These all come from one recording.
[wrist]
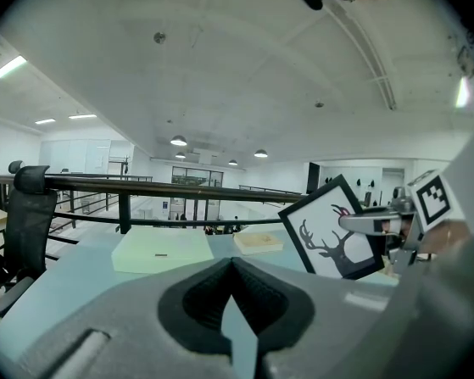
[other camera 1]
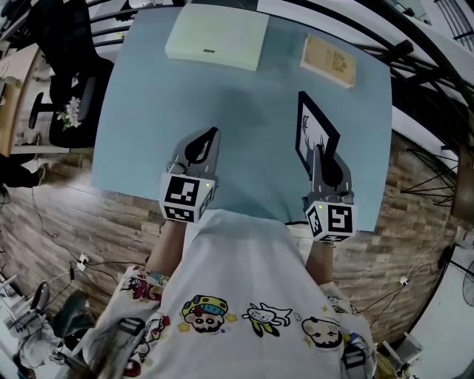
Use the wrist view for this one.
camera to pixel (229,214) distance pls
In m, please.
approx. 6.73 m

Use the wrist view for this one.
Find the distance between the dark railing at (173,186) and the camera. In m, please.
approx. 0.67 m

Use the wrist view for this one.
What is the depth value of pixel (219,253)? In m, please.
approx. 0.50 m

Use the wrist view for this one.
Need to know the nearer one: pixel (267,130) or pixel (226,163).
pixel (267,130)

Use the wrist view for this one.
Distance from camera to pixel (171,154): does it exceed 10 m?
no

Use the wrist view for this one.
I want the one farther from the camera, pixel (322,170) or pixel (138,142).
pixel (322,170)

